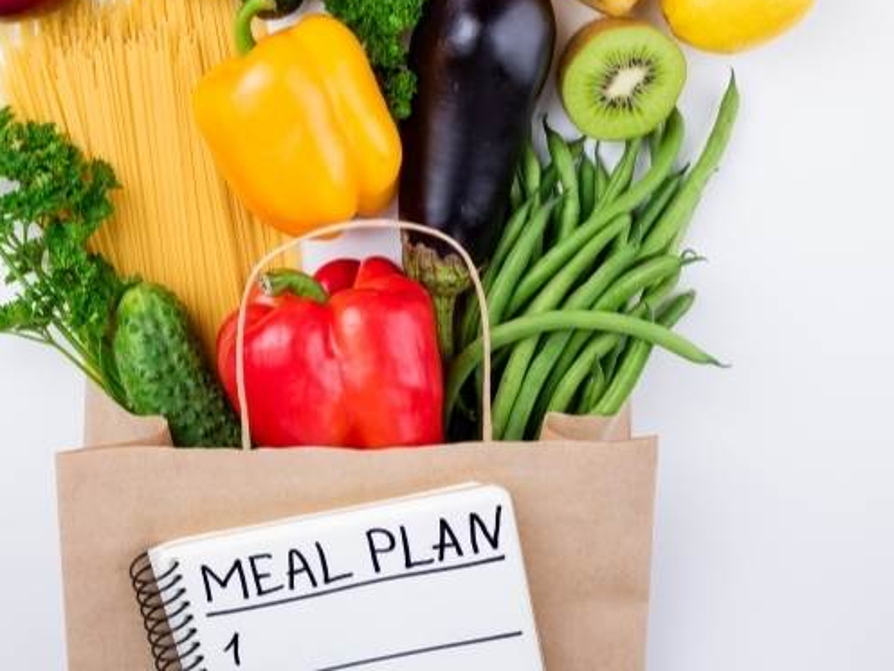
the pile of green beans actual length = 18 cm.
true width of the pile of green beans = 10 cm.
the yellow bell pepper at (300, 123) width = 7 cm.
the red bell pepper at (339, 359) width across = 9 cm.
